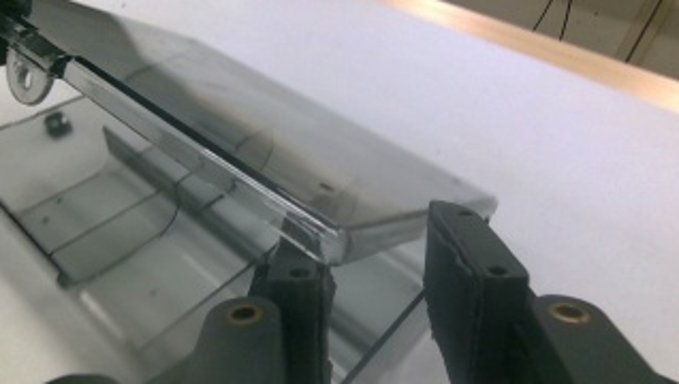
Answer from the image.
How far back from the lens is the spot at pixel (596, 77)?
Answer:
40.5 centimeters.
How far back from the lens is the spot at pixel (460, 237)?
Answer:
8.7 centimeters.
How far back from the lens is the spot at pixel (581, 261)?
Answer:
22.2 centimeters.
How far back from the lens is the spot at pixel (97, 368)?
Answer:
16.9 centimeters.
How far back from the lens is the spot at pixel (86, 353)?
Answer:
17.3 centimeters.
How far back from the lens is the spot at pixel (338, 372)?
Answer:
17.4 centimeters.
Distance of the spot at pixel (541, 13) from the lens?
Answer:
138.0 centimeters.
